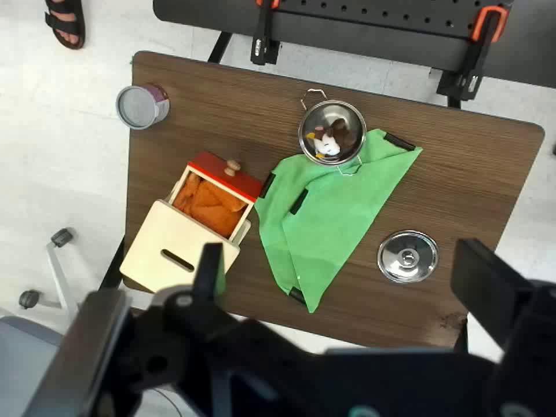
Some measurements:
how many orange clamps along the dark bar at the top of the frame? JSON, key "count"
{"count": 2}

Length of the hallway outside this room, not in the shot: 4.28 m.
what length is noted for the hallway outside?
The hallway is noted as 4.28 m long.

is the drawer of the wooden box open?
Yes, the drawer is pulled open.

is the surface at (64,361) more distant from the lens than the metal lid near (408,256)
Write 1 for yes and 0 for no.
0

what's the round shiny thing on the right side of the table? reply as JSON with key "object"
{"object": "metal lid"}

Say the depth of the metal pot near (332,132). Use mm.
624 millimeters

